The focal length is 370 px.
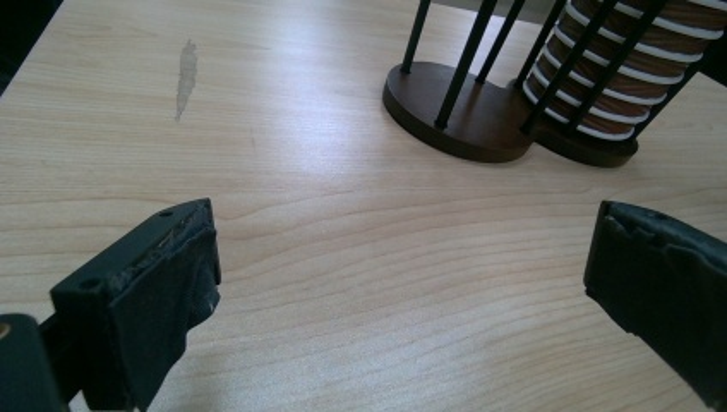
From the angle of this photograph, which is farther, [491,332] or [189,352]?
[491,332]

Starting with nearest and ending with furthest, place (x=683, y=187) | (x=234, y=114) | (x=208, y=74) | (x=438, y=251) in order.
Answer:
(x=438, y=251), (x=234, y=114), (x=208, y=74), (x=683, y=187)

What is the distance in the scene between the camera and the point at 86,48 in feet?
0.673

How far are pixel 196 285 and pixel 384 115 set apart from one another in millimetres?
181

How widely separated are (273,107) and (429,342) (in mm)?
151

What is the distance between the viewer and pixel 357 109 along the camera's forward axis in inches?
9.18

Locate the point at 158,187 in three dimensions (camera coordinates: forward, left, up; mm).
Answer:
(149, 82, 7)

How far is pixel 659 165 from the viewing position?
291 millimetres

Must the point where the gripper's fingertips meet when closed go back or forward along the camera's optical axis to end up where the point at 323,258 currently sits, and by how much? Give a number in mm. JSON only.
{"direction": "forward", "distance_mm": 32}

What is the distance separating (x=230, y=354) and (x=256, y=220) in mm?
55

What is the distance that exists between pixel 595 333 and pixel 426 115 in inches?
5.58

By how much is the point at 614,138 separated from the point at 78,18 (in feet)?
1.166

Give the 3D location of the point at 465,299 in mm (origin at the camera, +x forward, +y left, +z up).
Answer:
(147, -41, -38)

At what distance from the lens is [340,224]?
0.524 ft

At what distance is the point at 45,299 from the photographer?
0.357ft

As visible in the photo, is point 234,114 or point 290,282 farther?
point 234,114

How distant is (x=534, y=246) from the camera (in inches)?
7.15

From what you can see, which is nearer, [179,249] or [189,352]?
[179,249]

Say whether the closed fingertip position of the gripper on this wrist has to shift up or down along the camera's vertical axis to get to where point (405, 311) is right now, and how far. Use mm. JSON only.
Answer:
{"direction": "down", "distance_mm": 33}

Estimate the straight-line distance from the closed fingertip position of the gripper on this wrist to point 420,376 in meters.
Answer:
0.051

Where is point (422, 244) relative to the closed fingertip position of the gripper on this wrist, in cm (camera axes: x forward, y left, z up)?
(5.1, -1.6, -1.1)

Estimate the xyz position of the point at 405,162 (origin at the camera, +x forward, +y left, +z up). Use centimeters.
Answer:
(20.5, -2.4, 2.3)

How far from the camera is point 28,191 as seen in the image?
133 millimetres

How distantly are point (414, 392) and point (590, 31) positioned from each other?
0.677 ft

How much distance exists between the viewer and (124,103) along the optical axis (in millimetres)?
180

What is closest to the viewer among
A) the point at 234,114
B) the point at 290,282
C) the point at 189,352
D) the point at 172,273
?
the point at 172,273

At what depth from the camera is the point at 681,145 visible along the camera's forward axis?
0.337 metres
